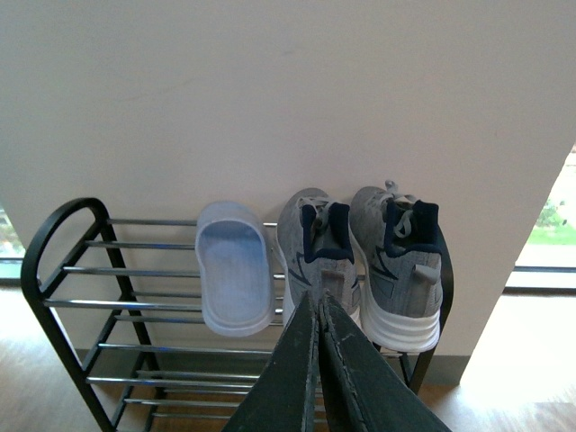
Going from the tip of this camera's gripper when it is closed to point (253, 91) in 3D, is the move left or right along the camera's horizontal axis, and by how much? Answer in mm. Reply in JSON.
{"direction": "left", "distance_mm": 55}

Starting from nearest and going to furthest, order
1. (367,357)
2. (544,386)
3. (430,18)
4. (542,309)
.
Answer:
(367,357) < (430,18) < (544,386) < (542,309)

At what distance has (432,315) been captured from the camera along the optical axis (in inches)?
13.45

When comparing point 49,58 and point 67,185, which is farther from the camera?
point 67,185

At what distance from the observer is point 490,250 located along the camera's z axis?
2.091ft

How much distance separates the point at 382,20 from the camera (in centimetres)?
43.9

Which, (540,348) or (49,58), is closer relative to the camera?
(49,58)

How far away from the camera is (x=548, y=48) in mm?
458

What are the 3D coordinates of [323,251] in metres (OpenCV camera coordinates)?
(0.031, 0.028, 0.321)

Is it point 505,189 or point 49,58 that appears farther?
point 505,189

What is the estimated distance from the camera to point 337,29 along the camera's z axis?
44.4 cm

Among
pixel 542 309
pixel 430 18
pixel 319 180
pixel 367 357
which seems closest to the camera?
pixel 367 357

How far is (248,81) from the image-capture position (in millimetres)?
479

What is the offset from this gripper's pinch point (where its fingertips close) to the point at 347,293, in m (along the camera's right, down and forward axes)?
(0.046, 0.044, 0.225)

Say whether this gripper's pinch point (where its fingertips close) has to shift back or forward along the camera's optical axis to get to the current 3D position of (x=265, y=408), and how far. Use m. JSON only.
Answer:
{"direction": "back", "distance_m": 0.041}

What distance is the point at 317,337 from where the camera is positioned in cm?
8.0

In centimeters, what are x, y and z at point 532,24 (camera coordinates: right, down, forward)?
(30.5, -24.4, 44.4)

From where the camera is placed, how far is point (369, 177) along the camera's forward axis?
55.6cm

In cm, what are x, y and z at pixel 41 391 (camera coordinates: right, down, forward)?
(-63.8, 44.2, 91.9)

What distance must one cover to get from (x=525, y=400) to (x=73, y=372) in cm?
104.5

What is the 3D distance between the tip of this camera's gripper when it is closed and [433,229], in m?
0.318

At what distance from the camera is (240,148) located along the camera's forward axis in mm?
531

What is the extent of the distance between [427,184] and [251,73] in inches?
12.35

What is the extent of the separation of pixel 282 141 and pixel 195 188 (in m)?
0.157

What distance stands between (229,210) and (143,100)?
7.65 inches

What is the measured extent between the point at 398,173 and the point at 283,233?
0.713 ft

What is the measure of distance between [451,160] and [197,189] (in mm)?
394
